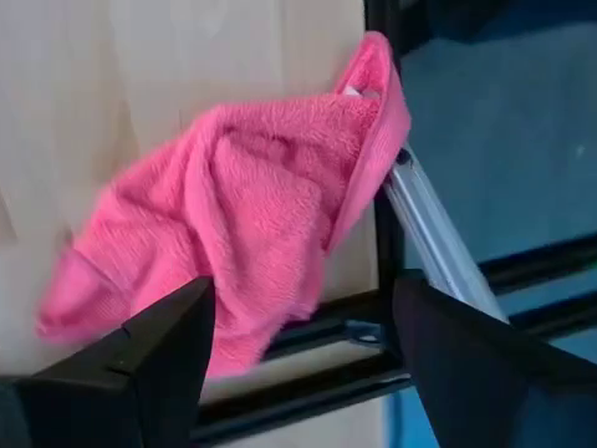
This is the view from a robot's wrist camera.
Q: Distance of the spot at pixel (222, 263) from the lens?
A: 215 millimetres
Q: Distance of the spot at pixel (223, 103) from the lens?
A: 229 millimetres
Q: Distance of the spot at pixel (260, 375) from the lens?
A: 274 millimetres
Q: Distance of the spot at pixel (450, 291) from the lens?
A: 226 millimetres
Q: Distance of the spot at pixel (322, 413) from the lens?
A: 286 millimetres
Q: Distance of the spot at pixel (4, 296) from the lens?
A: 215 millimetres
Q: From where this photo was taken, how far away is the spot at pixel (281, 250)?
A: 224 millimetres
